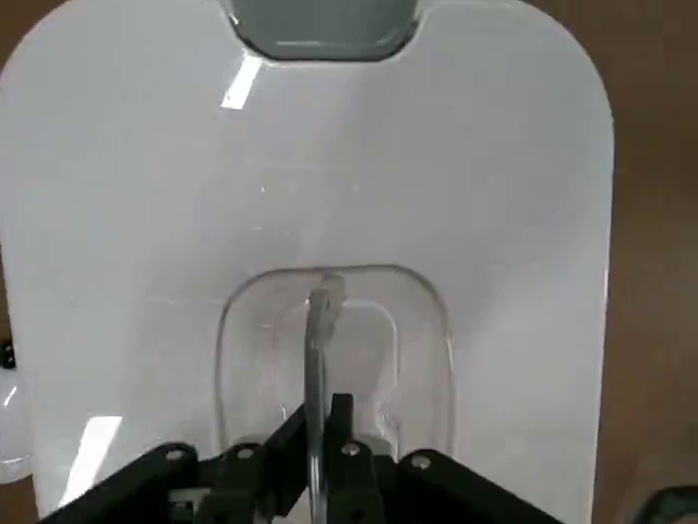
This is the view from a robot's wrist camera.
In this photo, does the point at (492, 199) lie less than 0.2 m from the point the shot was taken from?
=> yes
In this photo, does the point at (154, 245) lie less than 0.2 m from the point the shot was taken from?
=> yes
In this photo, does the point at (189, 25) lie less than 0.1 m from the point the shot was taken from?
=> no
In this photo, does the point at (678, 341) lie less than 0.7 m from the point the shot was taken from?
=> yes
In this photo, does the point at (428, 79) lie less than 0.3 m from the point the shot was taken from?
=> yes
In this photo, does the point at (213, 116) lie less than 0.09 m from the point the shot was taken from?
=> no
